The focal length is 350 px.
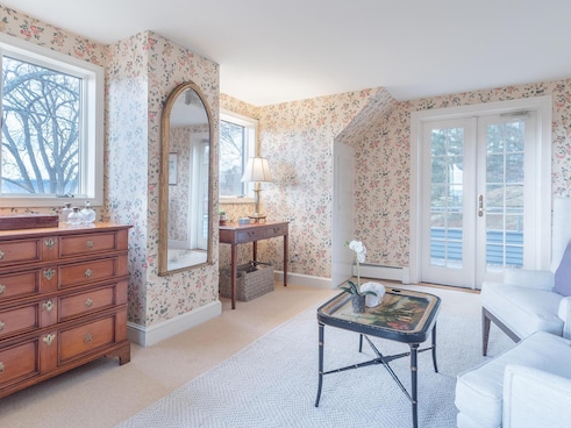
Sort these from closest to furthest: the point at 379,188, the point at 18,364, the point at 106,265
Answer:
the point at 18,364, the point at 106,265, the point at 379,188

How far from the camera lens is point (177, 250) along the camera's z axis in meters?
2.83

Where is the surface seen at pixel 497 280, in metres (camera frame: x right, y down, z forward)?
(2.43, 0.77, 4.08)

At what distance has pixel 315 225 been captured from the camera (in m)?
4.37

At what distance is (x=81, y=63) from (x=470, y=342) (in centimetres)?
363

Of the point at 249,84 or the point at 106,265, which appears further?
the point at 249,84

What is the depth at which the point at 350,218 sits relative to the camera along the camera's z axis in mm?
4755

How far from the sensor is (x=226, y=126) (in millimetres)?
4353

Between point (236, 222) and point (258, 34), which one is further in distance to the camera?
point (236, 222)

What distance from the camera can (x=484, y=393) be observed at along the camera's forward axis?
3.95ft

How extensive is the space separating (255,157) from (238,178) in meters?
0.39

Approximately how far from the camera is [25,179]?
8.15 ft

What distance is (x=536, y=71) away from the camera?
11.2ft

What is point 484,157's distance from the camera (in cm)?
413

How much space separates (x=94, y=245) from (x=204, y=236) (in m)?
1.07

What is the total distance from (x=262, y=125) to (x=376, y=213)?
6.27ft

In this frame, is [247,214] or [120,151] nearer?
[120,151]

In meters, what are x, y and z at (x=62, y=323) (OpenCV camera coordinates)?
(-1.27, 0.62, 2.00)

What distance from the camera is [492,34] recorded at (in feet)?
8.63

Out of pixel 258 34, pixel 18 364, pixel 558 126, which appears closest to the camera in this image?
pixel 18 364

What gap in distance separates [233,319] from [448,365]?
5.78ft

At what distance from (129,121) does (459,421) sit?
8.96 ft

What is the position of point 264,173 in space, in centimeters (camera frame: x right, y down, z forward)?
(-25, -47, 415)
